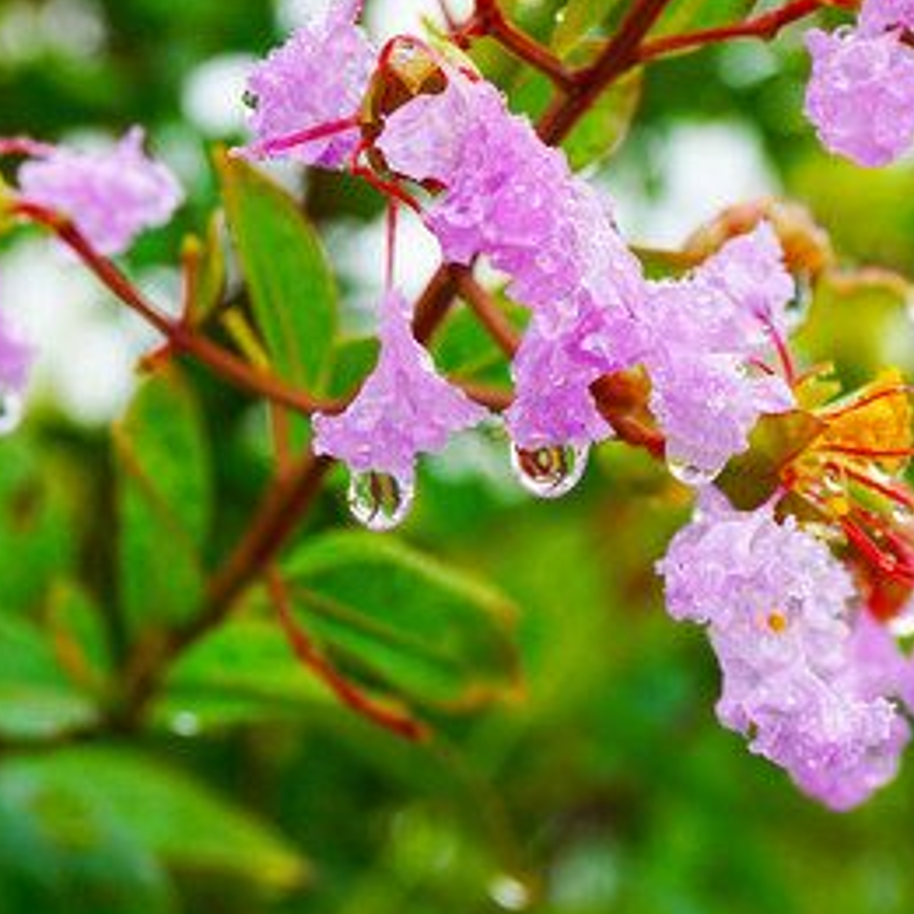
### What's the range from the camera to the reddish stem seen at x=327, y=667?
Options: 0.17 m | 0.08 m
0.17 m

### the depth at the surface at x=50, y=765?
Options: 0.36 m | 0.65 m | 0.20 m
0.20 m

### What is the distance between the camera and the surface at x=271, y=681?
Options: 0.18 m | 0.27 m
0.18 m

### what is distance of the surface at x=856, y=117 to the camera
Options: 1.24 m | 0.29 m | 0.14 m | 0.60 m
0.14 m

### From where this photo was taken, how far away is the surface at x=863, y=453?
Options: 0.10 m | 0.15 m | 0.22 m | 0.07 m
0.15 m

